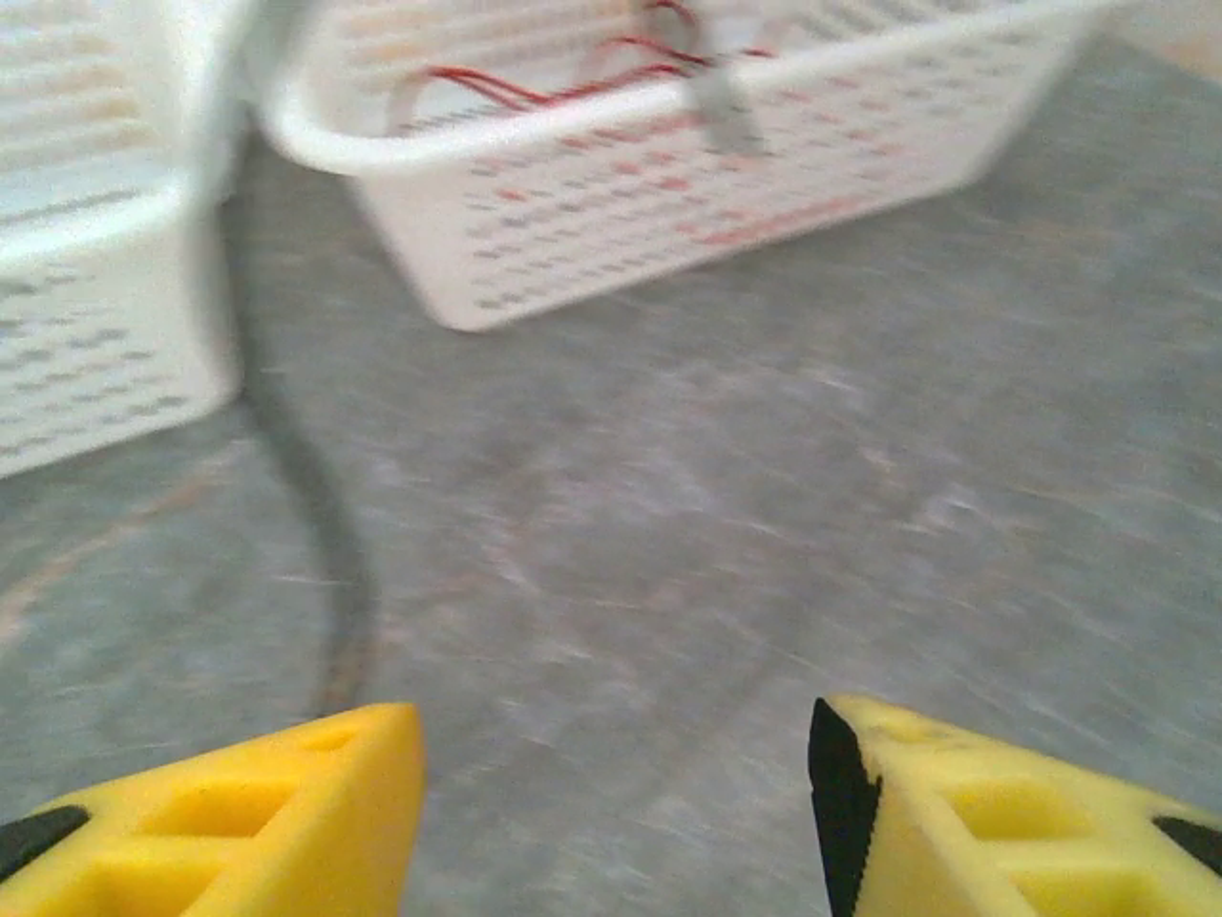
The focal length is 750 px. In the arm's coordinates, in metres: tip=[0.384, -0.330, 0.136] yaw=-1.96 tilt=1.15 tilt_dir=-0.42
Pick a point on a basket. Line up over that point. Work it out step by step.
Basket: at (516, 214)
Where the gripper would land: (590, 907)
Error right in the picture ≈ -0.028 m
Error up in the picture ≈ 0.190 m
Picture right, in the arm's axes = (cos(yaw), sin(yaw)) = (cos(-1.96), sin(-1.96)) = (-0.379, -0.925)
Picture up, in the arm's axes = (-sin(yaw), cos(yaw)) = (0.925, -0.379)
Move = error right · picture right + error up · picture up = -0.028 · (-0.379, -0.925) + 0.190 · (0.925, -0.379) = (0.186, -0.046) m
Target = tip + move = (0.384, -0.330) + (0.186, -0.046) = (0.570, -0.376) m
Distance to move = √(0.186² + (-0.046)²) = 0.192 m
Lined up before moving (within 0.02 m)? 0.192 ≥ 0.02, so no
